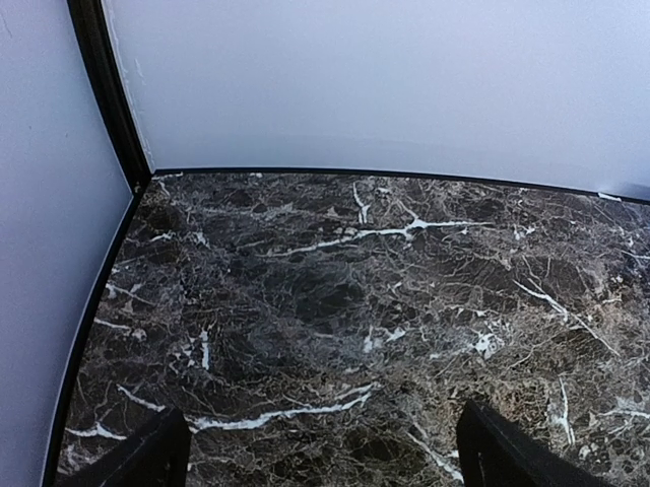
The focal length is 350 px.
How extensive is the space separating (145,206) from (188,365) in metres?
0.23

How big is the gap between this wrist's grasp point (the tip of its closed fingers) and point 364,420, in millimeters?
196

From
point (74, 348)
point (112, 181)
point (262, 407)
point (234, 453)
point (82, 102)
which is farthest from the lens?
point (112, 181)

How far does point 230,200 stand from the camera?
16.55 inches

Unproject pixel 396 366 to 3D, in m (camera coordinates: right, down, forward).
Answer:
(0.071, 0.108, 0.292)

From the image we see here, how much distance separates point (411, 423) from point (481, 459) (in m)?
0.21

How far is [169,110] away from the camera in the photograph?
0.41 m

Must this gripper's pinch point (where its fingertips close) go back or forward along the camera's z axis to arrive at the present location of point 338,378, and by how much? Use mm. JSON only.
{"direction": "forward", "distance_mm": 193}

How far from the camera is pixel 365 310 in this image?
0.33 m

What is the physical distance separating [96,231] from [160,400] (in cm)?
24.8

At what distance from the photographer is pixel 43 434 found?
23.4 centimetres

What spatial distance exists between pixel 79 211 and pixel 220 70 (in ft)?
0.79

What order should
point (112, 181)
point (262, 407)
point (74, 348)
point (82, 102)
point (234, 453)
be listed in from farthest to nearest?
point (112, 181), point (82, 102), point (74, 348), point (262, 407), point (234, 453)

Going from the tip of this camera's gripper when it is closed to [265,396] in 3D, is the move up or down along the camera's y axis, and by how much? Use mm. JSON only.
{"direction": "down", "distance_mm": 74}

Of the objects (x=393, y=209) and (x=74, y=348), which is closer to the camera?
(x=74, y=348)

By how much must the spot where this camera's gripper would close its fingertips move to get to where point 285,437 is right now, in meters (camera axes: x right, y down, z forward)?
(-0.027, 0.101, 0.159)

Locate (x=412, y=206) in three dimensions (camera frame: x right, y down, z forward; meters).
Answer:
(0.120, -0.048, 0.421)

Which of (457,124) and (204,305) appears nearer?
(204,305)

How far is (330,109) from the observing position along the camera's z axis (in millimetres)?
420

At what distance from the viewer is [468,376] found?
28.4 cm

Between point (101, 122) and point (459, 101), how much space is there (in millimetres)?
475

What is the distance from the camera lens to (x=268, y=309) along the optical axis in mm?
327

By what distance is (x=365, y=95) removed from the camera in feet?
1.33

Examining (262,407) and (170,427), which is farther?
(262,407)

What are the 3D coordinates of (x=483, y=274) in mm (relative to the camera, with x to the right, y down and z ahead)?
(187, 33, 358)

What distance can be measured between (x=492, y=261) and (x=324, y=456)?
27.8 centimetres

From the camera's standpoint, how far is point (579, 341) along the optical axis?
0.986 ft
